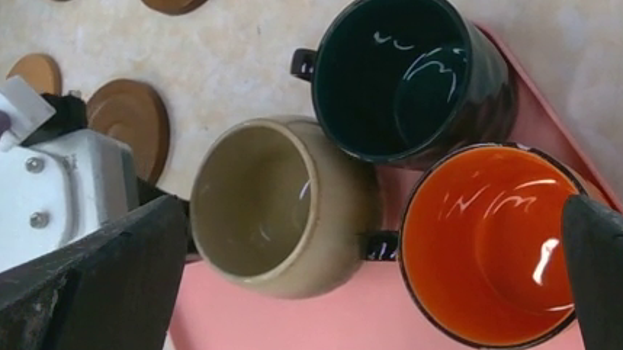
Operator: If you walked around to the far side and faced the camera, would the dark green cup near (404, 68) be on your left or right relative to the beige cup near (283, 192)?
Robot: left
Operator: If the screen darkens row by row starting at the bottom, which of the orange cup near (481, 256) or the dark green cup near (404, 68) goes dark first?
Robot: the orange cup
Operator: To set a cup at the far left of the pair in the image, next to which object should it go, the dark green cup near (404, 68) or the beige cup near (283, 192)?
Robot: the beige cup
